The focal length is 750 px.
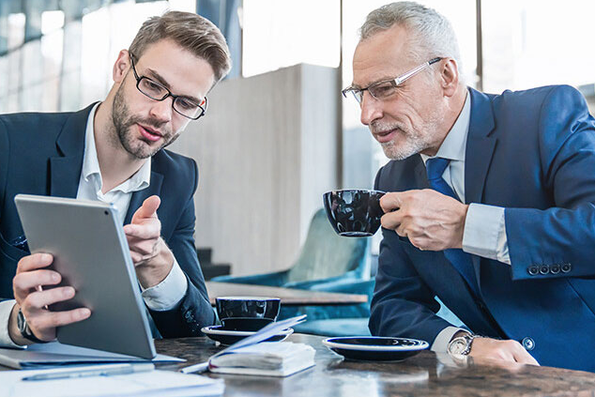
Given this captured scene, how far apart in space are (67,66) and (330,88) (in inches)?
204

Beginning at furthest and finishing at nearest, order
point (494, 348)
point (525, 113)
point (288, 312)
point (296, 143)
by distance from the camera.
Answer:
point (296, 143) > point (288, 312) > point (525, 113) > point (494, 348)

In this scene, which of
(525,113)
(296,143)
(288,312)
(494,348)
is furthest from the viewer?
(296,143)

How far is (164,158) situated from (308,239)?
9.99 feet

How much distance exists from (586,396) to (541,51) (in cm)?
386

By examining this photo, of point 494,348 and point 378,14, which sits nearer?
point 494,348

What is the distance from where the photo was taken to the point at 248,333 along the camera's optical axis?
1.22 m

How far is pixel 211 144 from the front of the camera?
6745mm

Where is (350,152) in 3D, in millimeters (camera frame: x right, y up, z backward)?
(413, 359, -5885)

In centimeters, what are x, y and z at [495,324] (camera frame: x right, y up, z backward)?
(40, -25, -154)

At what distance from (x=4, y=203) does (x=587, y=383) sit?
119 centimetres

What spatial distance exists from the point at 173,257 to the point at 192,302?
0.13m

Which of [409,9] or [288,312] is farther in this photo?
[288,312]

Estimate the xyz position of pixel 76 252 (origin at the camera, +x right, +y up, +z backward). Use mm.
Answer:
(-291, -72, -982)

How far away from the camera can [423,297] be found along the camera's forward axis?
1.70 m

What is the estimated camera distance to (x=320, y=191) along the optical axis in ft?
19.2

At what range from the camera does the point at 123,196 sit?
71.3 inches

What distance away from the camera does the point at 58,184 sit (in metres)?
1.65

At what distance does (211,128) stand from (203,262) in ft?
3.98

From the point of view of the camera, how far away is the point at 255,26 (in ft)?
22.9

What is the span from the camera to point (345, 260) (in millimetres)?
4514

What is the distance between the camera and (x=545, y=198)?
155cm

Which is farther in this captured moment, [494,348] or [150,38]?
[150,38]
